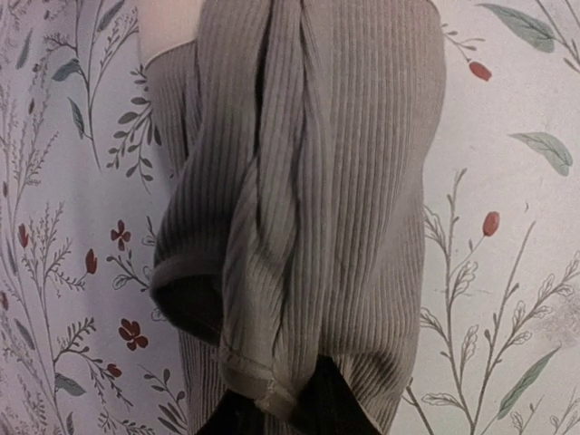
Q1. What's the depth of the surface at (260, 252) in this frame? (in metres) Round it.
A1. 0.08 m.

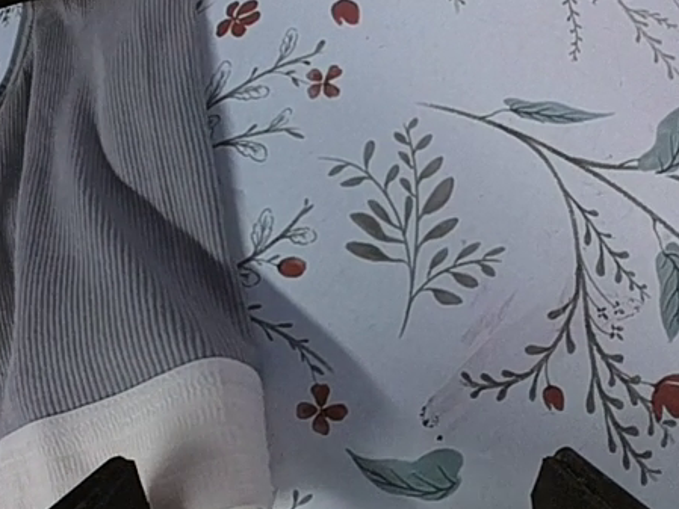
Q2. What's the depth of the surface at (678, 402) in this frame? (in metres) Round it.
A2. 0.10 m.

